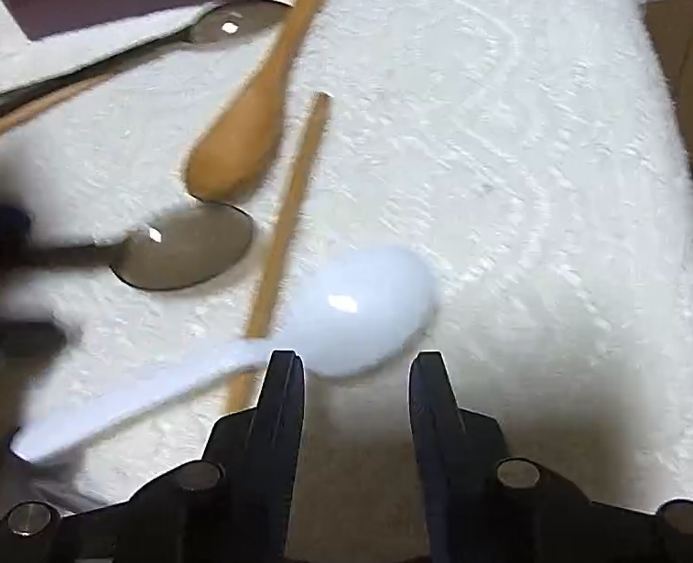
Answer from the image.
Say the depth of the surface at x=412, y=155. The surface at x=412, y=155 sits about 17.7 centimetres away.
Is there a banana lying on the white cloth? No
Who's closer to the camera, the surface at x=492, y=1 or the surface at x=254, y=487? The surface at x=254, y=487, by the look of it.
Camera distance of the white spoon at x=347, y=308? Approximately 15.2 centimetres.
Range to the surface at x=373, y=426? Depth: 14.0 centimetres.
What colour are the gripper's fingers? Black
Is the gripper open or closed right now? Open
